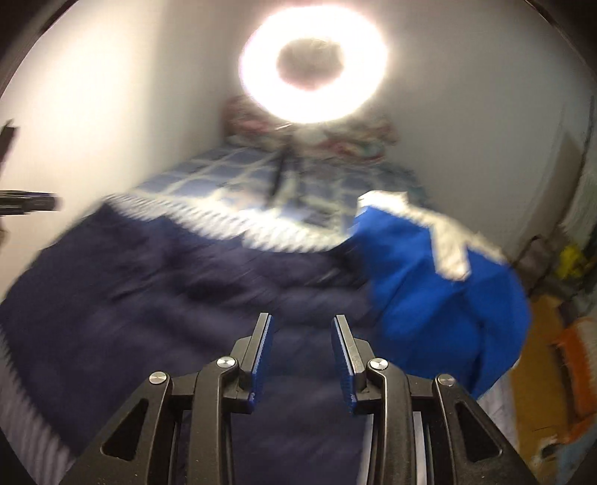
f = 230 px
Could you estimate how far the spot at pixel 132,224 is from the camera? Answer: I'd say 34 centimetres.
how much farther is the spot at pixel 430,149 compared to the spot at pixel 446,355 Answer: It's 91 centimetres deeper.
Along the viewing direction, how far away is the spot at pixel 415,166? Answer: That's 122 centimetres.
What depth does the camera see the spot at pixel 226,174 at? Answer: Estimated at 66 centimetres.
The spot at pixel 253,223 is how far from the camera? Answer: Its depth is about 46 centimetres.
At what distance from the camera does the spot at pixel 284,94 appear? Answer: Looks like 40 centimetres.
